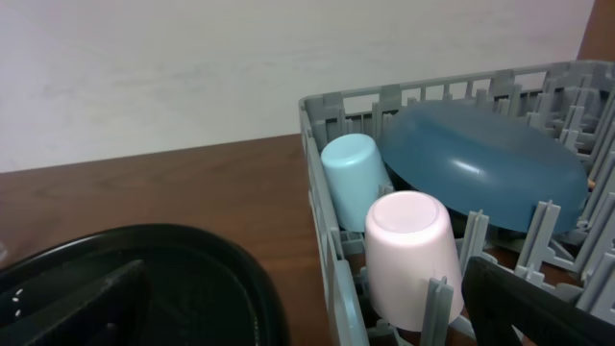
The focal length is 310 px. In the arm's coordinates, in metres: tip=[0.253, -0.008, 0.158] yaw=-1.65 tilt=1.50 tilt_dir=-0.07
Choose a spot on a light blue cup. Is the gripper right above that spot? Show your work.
Light blue cup: pixel (355, 178)
Going straight down, the gripper lands: below the picture
Error right in the picture ≈ 0.036 m
Error up in the picture ≈ 0.193 m
Picture right, in the arm's axes = (cos(yaw), sin(yaw)) = (cos(-1.65), sin(-1.65)) = (-0.079, -0.997)
Picture up, in the arm's axes = (-sin(yaw), cos(yaw)) = (0.997, -0.079)
Move = error right × picture right + error up × picture up = 0.036 × (-0.079, -0.997) + 0.193 × (0.997, -0.079) = (0.190, -0.051) m
New position = tip + move = (0.253, -0.008) + (0.190, -0.051) = (0.443, -0.059) m
Distance to move = √(0.190² + (-0.051)²) = 0.197 m
Lined up (within 0.02 m)? 0.197 ≥ 0.02, so no
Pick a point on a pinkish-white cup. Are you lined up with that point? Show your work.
Pinkish-white cup: pixel (413, 255)
Going straight down, the gripper lands: below the picture
Error right in the picture ≈ 0.059 m
Error up in the picture ≈ 0.082 m
Picture right, in the arm's axes = (cos(yaw), sin(yaw)) = (cos(-1.65), sin(-1.65)) = (-0.079, -0.997)
Picture up, in the arm's axes = (-sin(yaw), cos(yaw)) = (0.997, -0.079)
Move = error right × picture right + error up × picture up = 0.059 × (-0.079, -0.997) + 0.082 × (0.997, -0.079) = (0.077, -0.065) m
New position = tip + move = (0.253, -0.008) + (0.077, -0.065) = (0.330, -0.073) m
Distance to move = √(0.077² + (-0.065)²) = 0.101 m
Lined up (within 0.02 m)? 0.101 ≥ 0.02, so no
